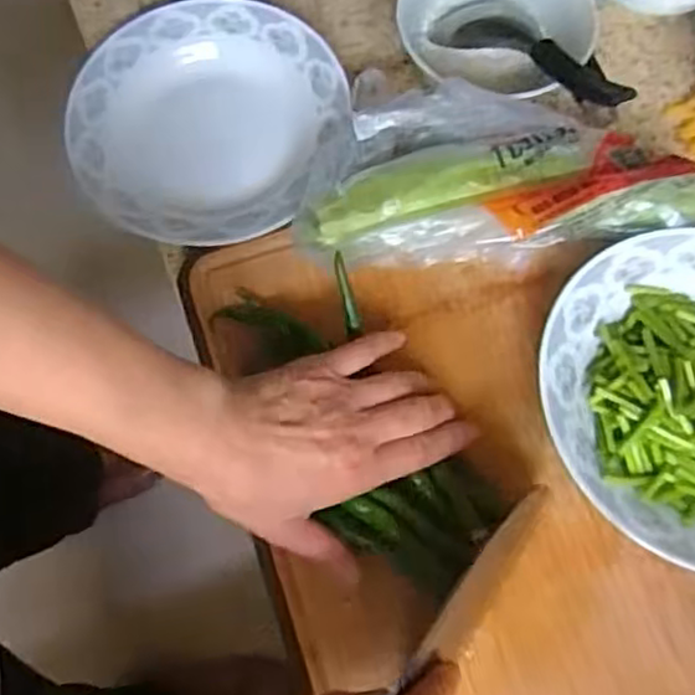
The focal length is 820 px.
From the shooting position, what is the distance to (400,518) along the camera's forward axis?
1.562ft

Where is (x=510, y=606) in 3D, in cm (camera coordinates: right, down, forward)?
(9.1, 14.5, 49.1)

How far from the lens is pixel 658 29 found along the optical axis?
24.29 inches

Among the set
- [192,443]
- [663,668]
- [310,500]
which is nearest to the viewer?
[192,443]

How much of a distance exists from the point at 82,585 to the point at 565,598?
84.7cm

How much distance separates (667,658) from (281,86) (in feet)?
1.409

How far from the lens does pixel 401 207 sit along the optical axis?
497 mm

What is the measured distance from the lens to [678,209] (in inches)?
19.97

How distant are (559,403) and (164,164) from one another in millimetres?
305

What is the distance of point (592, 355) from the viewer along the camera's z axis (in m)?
0.504

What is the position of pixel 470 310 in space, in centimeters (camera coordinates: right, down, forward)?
(7.8, -2.5, 53.0)

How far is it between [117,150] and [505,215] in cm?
27.2

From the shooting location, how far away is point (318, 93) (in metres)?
0.569

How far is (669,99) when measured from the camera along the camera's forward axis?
595 mm

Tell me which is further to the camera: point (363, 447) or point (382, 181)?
point (382, 181)

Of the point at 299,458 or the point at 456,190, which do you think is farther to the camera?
the point at 456,190

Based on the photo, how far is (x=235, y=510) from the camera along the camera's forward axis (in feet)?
1.390

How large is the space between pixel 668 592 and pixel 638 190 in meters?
0.231

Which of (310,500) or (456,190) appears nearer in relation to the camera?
(310,500)

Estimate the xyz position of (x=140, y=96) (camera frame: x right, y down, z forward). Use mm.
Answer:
(-150, -183, 570)

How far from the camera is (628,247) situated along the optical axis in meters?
0.507

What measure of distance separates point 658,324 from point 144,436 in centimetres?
31.2

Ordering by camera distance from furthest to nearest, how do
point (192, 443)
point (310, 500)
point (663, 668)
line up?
point (663, 668) → point (310, 500) → point (192, 443)
